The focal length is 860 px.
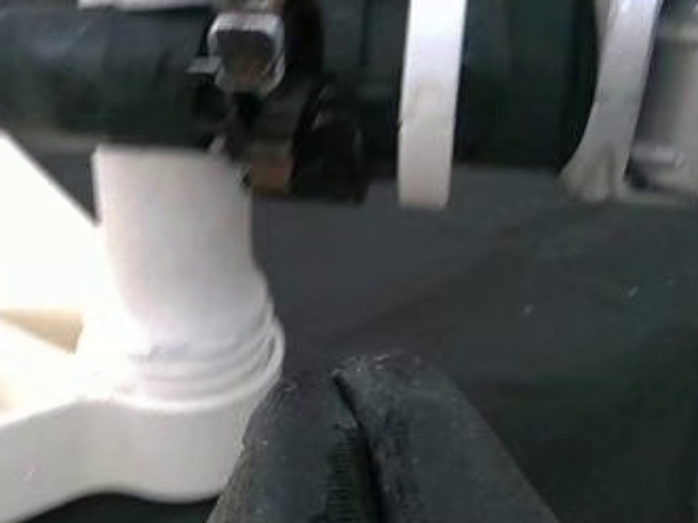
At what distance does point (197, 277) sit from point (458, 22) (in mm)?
83

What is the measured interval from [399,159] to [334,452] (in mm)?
102

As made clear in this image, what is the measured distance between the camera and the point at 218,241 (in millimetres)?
196

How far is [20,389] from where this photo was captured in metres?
0.215

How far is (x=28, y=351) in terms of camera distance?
0.221 metres

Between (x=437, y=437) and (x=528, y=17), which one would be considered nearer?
(x=437, y=437)

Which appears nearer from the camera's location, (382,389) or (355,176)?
(382,389)

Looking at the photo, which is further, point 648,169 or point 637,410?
point 637,410

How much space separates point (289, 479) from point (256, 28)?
0.101m

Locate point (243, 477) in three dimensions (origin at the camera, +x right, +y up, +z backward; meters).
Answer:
(-0.009, -0.019, -0.075)

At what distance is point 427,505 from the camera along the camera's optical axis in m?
0.066

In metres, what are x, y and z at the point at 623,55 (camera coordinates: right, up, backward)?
(0.049, 0.037, -0.159)

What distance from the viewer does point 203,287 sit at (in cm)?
19.9

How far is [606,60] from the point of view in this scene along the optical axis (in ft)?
0.526

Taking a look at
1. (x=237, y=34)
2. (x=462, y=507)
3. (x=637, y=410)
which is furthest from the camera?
(x=637, y=410)

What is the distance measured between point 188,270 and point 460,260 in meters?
0.172

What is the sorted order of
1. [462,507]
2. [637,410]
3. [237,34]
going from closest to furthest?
[462,507], [237,34], [637,410]

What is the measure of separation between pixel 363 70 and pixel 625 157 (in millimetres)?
54

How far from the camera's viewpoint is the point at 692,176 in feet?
0.556

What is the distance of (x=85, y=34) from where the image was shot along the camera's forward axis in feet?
0.543

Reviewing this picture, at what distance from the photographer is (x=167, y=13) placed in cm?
16.5

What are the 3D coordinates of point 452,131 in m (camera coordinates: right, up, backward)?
(0.020, 0.025, -0.167)

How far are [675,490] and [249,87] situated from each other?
244 mm
